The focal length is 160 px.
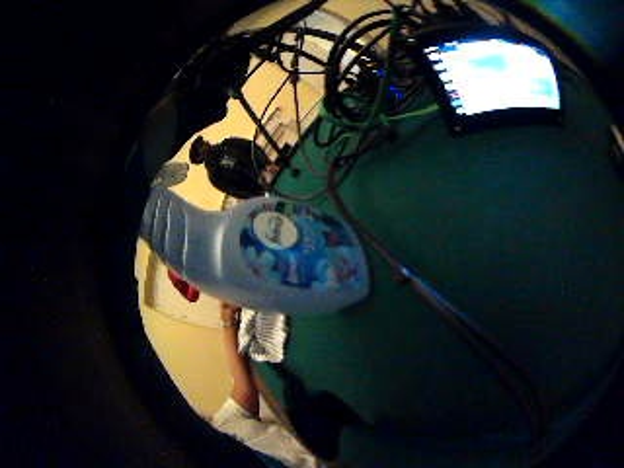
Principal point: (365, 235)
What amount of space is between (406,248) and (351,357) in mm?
126

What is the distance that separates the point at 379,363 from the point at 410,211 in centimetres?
14.2

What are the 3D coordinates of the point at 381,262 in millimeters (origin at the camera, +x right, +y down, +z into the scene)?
(14, 24, 147)

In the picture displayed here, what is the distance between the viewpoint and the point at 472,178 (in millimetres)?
104

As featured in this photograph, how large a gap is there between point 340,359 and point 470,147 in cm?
25.4

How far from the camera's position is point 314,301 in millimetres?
101

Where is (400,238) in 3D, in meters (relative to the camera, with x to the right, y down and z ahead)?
(0.031, 0.003, 0.140)

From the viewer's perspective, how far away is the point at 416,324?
105 mm

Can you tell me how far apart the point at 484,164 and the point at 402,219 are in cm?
8.9

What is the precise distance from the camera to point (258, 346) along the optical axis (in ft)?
0.754

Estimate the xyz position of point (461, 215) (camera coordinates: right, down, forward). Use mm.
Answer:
(72, -16, 107)

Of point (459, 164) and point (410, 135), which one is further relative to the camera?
point (410, 135)

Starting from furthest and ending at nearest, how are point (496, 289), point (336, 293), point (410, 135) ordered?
point (410, 135)
point (336, 293)
point (496, 289)

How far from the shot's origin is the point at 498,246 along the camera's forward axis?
0.082 meters

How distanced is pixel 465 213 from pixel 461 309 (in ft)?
0.227

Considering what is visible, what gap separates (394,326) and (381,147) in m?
0.211

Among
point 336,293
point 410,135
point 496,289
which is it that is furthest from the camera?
point 410,135

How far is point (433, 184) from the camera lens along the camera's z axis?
0.129 meters

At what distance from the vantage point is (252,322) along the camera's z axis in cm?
24.8

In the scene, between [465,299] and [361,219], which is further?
[361,219]

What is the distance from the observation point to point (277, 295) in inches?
3.29

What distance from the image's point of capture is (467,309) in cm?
8.5

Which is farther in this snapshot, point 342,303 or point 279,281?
point 342,303
